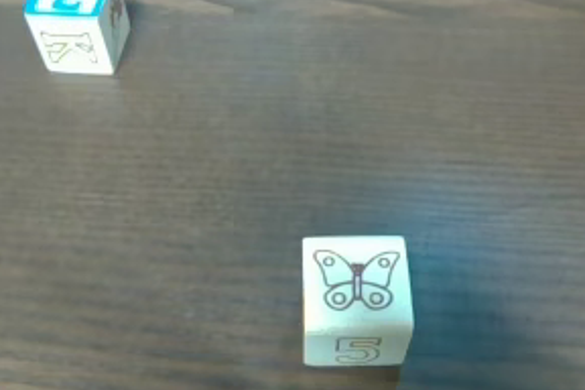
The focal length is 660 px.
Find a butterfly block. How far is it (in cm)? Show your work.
Pixel: (360, 319)
Endpoints: (358, 238), (358, 364)
Size in pixels = 364 − 238 = 126 px
Physical size ≈ 3.7 cm
Distance = focal length × physical size ÷ size in pixels = 660 × 3.7 ÷ 126 = 19.4 cm
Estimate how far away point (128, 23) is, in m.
0.285
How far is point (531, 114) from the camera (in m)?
0.261
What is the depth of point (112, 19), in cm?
26.3
